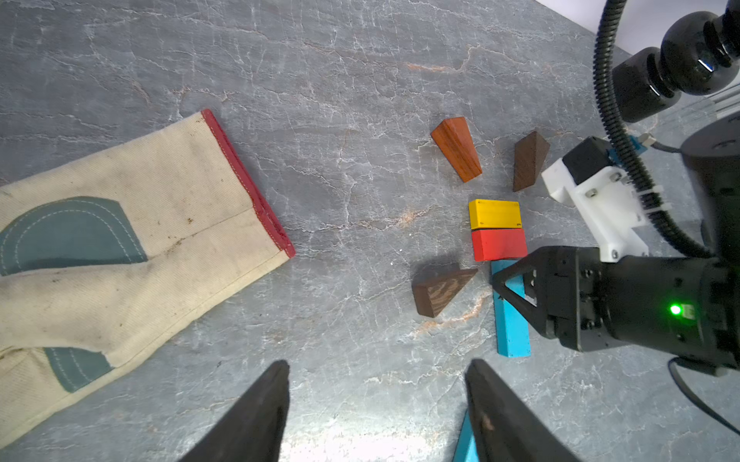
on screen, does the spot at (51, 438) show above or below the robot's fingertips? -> Below.
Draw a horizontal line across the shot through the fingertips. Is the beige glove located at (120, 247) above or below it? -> Above.
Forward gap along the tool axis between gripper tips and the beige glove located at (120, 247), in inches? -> ~3.6 inches.
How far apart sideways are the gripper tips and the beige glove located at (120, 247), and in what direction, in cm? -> Left: 17.5 centimetres.
